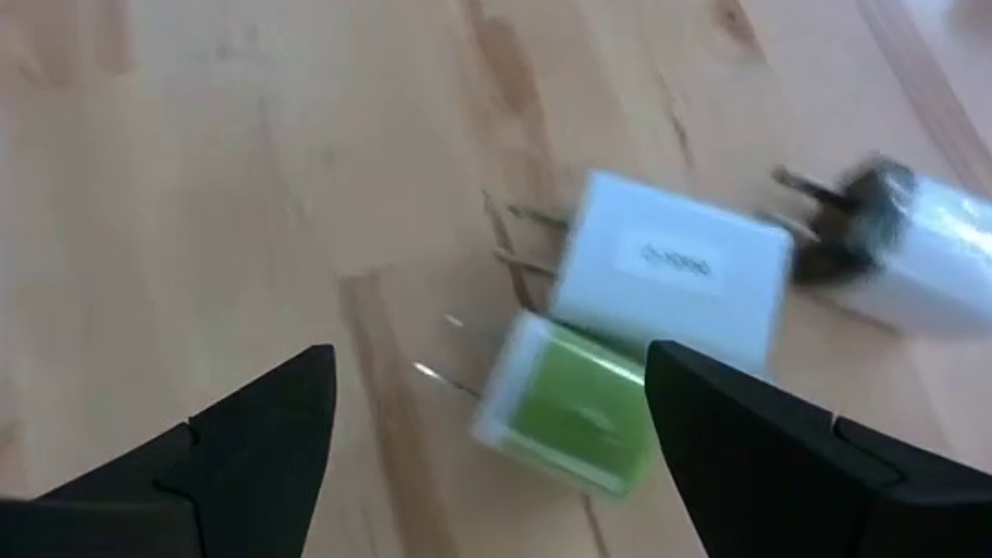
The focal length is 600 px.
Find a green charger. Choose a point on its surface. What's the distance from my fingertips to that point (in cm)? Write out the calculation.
Where the fingertips would meet: pixel (508, 376), depth ~ 10.9 cm
Green charger: pixel (574, 404), depth ~ 11.8 cm
Forward = object depth - fingertip depth = 11.8 - 10.9 = 0.9 cm
Right of the fingertips ~ 1.4 cm
Down from the fingertips ~ 0.7 cm
Straight-line distance = sqrt(forward**2 + right**2 + down**2) = sqrt(0.9**2 + 1.4**2 + 0.7**2) = 1.8 cm
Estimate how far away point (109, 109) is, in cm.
17.4
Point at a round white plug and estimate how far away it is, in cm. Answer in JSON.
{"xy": [943, 263], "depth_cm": 12.1}
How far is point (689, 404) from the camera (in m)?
0.092
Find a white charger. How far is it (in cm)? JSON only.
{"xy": [673, 278], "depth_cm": 12.8}
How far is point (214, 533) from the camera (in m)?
0.061
